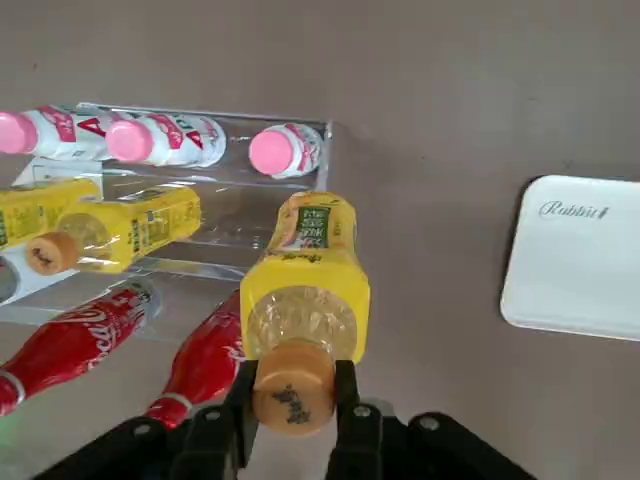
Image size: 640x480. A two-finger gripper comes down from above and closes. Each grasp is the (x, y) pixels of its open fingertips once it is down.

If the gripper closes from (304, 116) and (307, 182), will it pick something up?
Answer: No

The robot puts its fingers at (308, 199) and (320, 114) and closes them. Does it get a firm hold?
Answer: No

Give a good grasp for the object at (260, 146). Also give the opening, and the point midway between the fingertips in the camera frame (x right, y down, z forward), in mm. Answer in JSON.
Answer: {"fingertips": [[282, 119], [285, 184]], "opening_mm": 63, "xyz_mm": [-37, -87, 378]}

